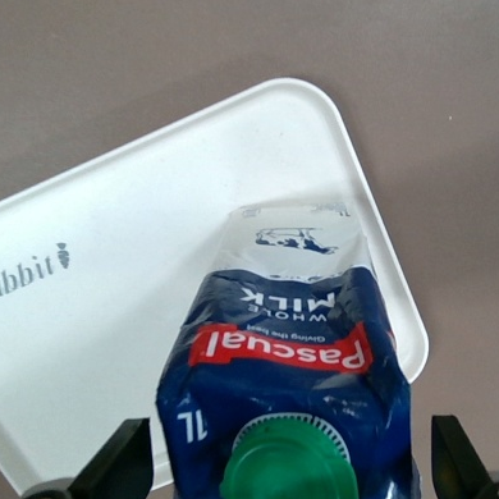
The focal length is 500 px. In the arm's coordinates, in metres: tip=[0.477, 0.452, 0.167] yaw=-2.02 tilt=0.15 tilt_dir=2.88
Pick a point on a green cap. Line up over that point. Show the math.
Green cap: pixel (289, 489)
Spot straight below the gripper: (291, 426)
Offset right in the image ≈ 0.001 m
Offset up in the image ≈ 0.015 m, after correcting for the viewing angle (in raw pixels, the point is below the landing spot)
Image right, in the arm's axes = (cos(yaw), sin(yaw)) = (cos(-2.02), sin(-2.02)) = (-0.434, -0.901)
Image up, in the arm's axes = (-sin(yaw), cos(yaw)) = (0.901, -0.434)
Move = offset right × image right + offset up × image up = 0.001 × (-0.434, -0.901) + 0.015 × (0.901, -0.434) = (0.013, -0.007) m
Goal = tip + move = (0.477, 0.452) + (0.013, -0.007) = (0.490, 0.445) m
Length of the move = √(0.013² + (-0.007)²) = 0.015 m
Already lined up (within 0.02 m)? 0.015 < 0.02, so yes
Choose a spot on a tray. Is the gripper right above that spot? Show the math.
Tray: pixel (105, 323)
Spot straight below the gripper: (291, 426)
Offset right in the image ≈ -0.120 m
Offset up in the image ≈ -0.026 m, after correcting for the viewing angle (in raw pixels, the point is above the landing spot)
Image right, in the arm's axes = (cos(yaw), sin(yaw)) = (cos(-2.02), sin(-2.02)) = (-0.434, -0.901)
Image up, in the arm's axes = (-sin(yaw), cos(yaw)) = (0.901, -0.434)
Move = offset right × image right + offset up × image up = -0.120 × (-0.434, -0.901) + (-0.026) × (0.901, -0.434) = (0.029, 0.119) m
Goal = tip + move = (0.477, 0.452) + (0.029, 0.119) = (0.506, 0.571) m
Length of the move = √(0.029² + 0.119²) = 0.122 m
Lined up (within 0.02 m)? 0.122 ≥ 0.02, so no
